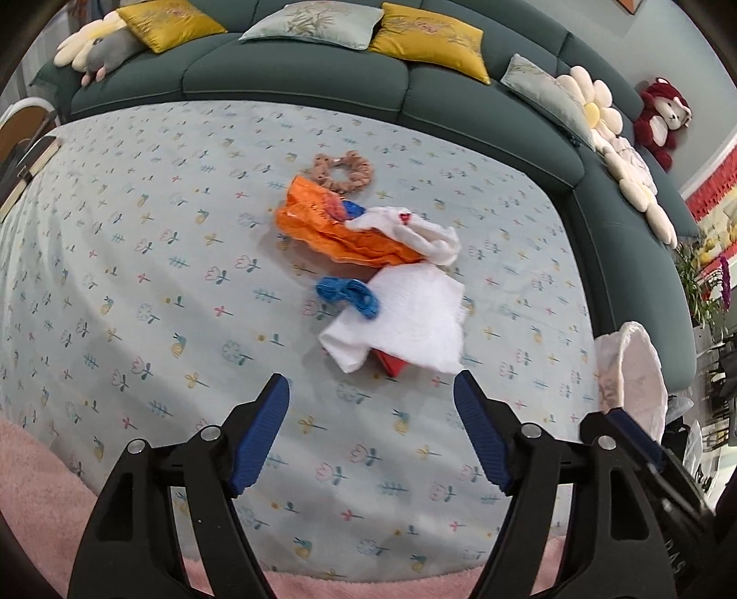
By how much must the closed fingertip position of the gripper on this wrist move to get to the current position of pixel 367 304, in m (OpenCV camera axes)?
(-0.001, -0.031, 0.077)

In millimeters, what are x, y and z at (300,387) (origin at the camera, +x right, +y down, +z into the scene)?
(-54, 69, 210)

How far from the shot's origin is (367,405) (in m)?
0.217

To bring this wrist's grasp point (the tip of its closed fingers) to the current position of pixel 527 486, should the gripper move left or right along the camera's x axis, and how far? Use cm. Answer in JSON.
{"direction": "right", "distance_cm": 4.0}

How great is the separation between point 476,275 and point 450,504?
23.8 cm

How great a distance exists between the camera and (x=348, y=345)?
0.200 metres

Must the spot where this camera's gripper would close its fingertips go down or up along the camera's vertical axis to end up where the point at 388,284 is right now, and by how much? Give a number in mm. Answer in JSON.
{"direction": "up", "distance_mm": 47}

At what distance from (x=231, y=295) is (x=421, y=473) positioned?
22.3 cm

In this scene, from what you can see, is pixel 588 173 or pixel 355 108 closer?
pixel 355 108

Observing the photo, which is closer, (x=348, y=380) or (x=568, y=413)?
(x=348, y=380)

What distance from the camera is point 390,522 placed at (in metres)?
0.177

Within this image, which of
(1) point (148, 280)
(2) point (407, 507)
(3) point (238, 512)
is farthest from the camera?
(1) point (148, 280)

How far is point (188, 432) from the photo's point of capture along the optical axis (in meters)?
0.170

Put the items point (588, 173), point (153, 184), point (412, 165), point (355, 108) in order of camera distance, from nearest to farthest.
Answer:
point (153, 184)
point (412, 165)
point (355, 108)
point (588, 173)

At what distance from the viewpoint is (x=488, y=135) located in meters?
0.708

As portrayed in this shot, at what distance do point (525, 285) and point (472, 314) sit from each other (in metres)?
0.101

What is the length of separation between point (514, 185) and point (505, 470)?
47.5 centimetres

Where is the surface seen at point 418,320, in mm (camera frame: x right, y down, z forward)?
(37, 16, 213)

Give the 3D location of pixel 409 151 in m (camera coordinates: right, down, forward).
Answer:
(0.058, -0.218, 0.375)

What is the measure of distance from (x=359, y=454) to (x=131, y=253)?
0.966 feet

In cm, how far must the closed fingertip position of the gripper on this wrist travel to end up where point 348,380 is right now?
9.8

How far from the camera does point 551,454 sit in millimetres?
61

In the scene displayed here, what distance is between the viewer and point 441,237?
232 mm

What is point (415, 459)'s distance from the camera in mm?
205

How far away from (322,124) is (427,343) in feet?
1.154

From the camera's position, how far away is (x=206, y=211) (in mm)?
256

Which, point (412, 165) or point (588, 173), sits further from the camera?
point (588, 173)
